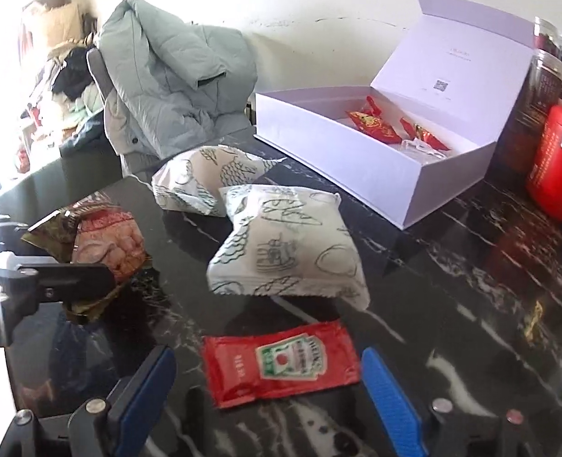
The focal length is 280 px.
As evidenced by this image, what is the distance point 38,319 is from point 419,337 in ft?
0.809

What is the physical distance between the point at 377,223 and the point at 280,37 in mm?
823

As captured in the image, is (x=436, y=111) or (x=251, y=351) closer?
(x=251, y=351)

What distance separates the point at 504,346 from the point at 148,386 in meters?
0.204

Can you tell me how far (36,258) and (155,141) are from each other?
0.661 meters

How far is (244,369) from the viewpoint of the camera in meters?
0.123

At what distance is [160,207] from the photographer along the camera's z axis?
0.225 m

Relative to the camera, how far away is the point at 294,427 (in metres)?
0.103

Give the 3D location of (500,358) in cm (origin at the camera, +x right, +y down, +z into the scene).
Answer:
(14.3, 7.5, 12.6)

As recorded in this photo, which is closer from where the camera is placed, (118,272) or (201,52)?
(118,272)

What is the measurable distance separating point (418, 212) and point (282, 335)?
15.8 cm

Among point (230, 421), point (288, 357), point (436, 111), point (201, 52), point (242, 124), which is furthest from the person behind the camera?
point (242, 124)

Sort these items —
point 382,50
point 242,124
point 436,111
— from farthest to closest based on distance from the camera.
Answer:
point 242,124 > point 382,50 > point 436,111

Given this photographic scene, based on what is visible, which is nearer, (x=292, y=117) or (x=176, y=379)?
(x=176, y=379)

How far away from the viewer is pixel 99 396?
103 millimetres

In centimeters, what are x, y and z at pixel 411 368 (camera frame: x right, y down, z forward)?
(7.1, 7.2, 12.5)

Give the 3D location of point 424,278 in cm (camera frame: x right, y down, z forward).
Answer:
(10.0, 3.1, 17.5)

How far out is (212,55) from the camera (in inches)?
27.62

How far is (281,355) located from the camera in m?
0.129

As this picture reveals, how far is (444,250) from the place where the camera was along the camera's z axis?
7.84 inches

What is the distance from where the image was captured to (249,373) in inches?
4.80

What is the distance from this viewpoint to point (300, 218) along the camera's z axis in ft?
0.480

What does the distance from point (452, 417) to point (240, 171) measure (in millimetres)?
215
